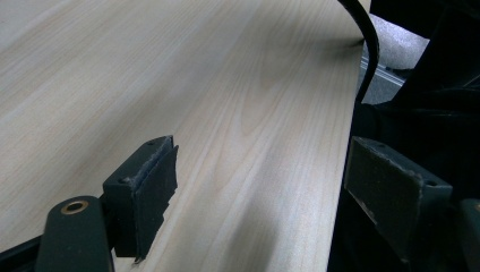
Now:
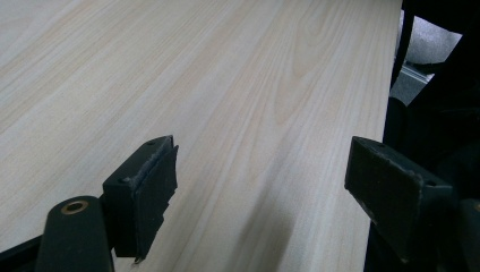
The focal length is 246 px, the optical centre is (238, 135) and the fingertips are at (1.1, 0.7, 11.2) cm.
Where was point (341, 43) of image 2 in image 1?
[309, 54]
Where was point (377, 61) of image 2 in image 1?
[344, 71]
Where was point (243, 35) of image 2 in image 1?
[213, 48]
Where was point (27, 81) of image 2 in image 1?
out of view
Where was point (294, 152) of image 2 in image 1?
[260, 163]
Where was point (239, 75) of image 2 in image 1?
[206, 88]
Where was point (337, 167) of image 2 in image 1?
[304, 175]
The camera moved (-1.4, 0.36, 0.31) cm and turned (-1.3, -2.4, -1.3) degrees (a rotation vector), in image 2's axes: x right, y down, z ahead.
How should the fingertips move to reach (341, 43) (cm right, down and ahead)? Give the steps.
In image 1: (309, 54)
Lens distortion: small
Corrected for the turn = (309, 54) rotated by (1.3, 2.4, 1.3) degrees = (323, 48)
Shift in x = 323 − 341 = -18 px
Pixels from centre = 323 − 238 = 85 px
Depth = (focal length × move right − pixels from centre × move ahead) / shift = (246 × (-1.4) − 85 × 0.31) / (-18) = (-344.4 − 26.35) / (-18) = -370.75 / (-18) = 20.6 cm
Right of the camera = (x − centre x) × depth / focal length = (341 − 238) × 20.6 / 246 = 8.6 cm
Down from the camera = (y − centre y) × depth / focal length = (43 − 135) × 20.6 / 246 = -7.7 cm
Offset = (right, down, depth) − fingertips = (8.6, -7.7, 20.6) − (1.1, 0.7, 11.2) = (7.5, -8.4, 9.4) cm
Between the fingers? no
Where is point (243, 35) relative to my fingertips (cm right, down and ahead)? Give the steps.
In image 1: (213, 48)
Lens distortion: small
Corrected for the turn = (213, 48) rotated by (1.3, 2.4, 1.3) degrees = (225, 42)
Shift in x = 225 − 243 = -18 px
Pixels from centre = 225 − 238 = -13 px
Depth = (focal length × move right − pixels from centre × move ahead) / shift = (246 × (-1.4) − (-13) × 0.31) / (-18) = (-344.4 − (-4.03)) / (-18) = -340.37 / (-18) = 18.9 cm
Right of the camera = (x − centre x) × depth / focal length = (243 − 238) × 18.9 / 246 = 0.4 cm
Down from the camera = (y − centre y) × depth / focal length = (35 − 135) × 18.9 / 246 = -7.7 cm
Offset = (right, down, depth) − fingertips = (0.4, -7.7, 18.9) − (1.1, 0.7, 11.2) = (-0.7, -8.4, 7.7) cm
Between the fingers? no
